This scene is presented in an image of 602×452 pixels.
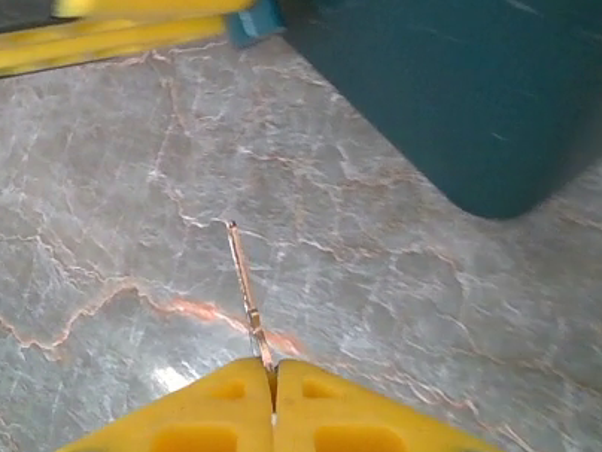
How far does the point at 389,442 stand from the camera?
0.244ft

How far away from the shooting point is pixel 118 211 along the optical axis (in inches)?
8.76

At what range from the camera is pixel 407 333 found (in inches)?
6.69

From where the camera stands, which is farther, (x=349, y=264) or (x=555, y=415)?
(x=349, y=264)

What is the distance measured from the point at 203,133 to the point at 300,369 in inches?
5.48

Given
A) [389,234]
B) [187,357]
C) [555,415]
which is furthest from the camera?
[187,357]

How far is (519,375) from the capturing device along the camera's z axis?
156mm

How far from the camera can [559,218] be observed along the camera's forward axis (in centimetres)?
15.8

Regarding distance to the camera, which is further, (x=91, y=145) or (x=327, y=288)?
(x=91, y=145)

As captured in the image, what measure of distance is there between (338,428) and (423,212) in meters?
0.108

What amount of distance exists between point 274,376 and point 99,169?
17.0 centimetres

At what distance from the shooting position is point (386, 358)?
0.171 m

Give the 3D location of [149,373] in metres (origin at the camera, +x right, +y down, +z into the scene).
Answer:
(-0.052, 0.050, 0.204)

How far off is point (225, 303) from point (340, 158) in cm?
6.1

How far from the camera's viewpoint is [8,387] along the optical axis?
230mm

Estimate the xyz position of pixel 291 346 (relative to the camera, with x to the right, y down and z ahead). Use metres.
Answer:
(-0.003, 0.037, 0.184)

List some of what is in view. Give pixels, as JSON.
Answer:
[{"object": "thin silvery key", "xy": [246, 291]}]

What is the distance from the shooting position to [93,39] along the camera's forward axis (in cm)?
11.3
